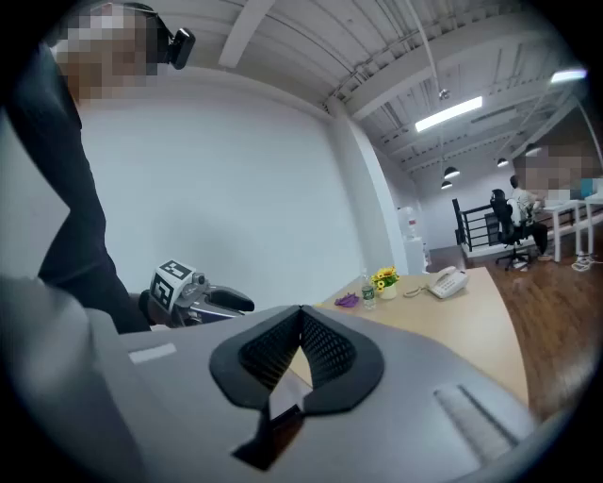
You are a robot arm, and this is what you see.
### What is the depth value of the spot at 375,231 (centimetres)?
136.4 centimetres

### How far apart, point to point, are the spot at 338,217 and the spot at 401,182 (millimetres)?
3696 millimetres

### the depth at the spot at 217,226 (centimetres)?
66.3 centimetres

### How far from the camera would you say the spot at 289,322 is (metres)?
0.091 metres

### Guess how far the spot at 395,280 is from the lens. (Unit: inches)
28.0 inches

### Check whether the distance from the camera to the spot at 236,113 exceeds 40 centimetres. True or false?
True

